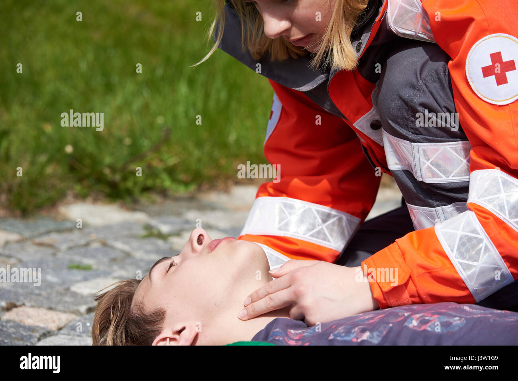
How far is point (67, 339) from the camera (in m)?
2.11
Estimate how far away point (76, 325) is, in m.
2.23
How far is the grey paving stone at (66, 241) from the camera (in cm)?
313.9
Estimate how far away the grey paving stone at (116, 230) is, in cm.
330.5
